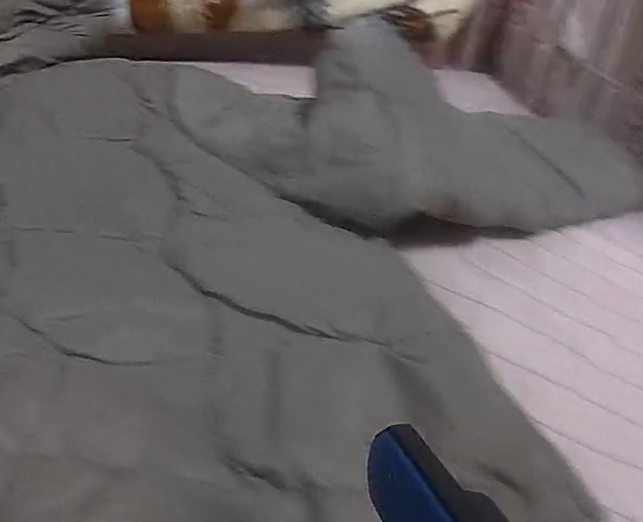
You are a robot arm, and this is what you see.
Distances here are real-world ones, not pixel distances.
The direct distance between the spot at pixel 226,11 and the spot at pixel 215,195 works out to 29.0 centimetres.
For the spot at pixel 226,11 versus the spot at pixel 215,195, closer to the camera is the spot at pixel 215,195.
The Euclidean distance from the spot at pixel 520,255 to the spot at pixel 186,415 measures 28.2 centimetres.
